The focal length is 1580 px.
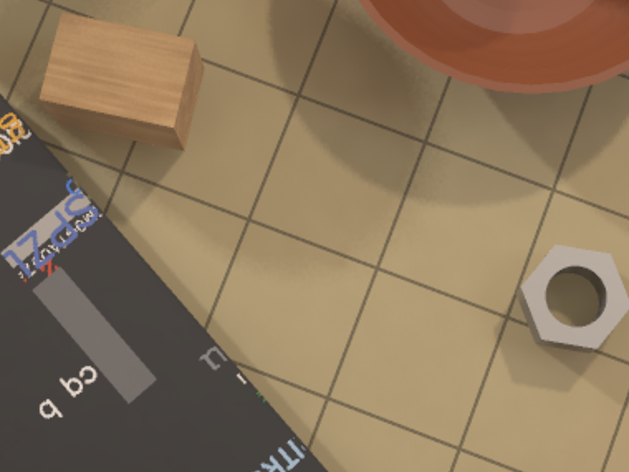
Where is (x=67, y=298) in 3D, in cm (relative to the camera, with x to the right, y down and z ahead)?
(-8.2, 2.1, 52.9)

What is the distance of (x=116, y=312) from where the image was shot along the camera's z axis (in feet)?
1.732

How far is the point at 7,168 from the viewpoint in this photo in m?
0.537

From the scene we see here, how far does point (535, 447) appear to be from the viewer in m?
0.532

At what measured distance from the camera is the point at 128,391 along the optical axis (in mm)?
524

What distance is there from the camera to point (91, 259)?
53.1cm

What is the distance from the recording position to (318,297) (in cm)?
54.1

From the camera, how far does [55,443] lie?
1.711 ft

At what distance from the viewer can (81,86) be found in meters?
0.518

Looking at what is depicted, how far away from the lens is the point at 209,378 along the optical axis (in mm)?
524
